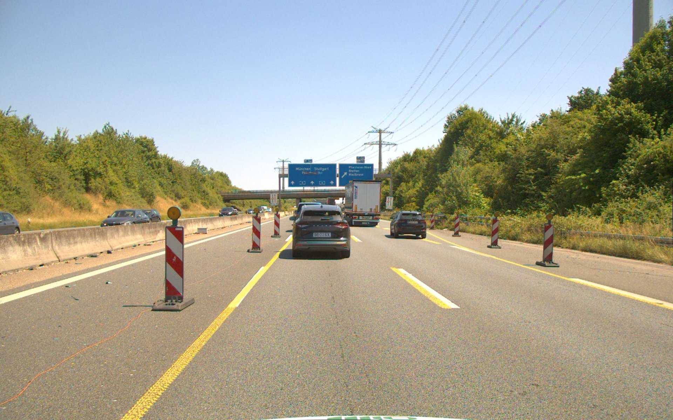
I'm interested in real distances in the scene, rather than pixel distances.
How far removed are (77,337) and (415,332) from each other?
13.2 feet

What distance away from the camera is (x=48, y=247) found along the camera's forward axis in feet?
48.2

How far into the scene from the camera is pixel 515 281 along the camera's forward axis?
12.6 m

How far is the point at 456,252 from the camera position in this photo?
68.9 ft

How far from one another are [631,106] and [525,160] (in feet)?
41.2

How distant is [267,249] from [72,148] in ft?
207

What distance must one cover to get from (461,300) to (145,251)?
12802mm

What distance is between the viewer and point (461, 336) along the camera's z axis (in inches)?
275

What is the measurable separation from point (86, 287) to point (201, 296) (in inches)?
102

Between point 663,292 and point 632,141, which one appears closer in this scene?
point 663,292

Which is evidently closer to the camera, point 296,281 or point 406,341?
point 406,341

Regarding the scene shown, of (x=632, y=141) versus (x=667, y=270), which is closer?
(x=667, y=270)

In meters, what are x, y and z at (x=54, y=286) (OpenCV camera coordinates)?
(-5.46, 1.44, 10.74)

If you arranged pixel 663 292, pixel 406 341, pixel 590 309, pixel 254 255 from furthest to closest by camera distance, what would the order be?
pixel 254 255
pixel 663 292
pixel 590 309
pixel 406 341

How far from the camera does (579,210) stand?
102ft

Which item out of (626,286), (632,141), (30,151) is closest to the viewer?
(626,286)

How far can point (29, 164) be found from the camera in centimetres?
6393

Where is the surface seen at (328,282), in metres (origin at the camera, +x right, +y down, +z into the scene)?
(-0.29, 1.50, 11.75)

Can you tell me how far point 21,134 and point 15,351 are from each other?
65.4 meters

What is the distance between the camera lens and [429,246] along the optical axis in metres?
24.0

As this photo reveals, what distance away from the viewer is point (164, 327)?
7.14 m

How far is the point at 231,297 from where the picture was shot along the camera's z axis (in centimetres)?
923

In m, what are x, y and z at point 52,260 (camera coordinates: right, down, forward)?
(-7.50, 1.34, 14.67)
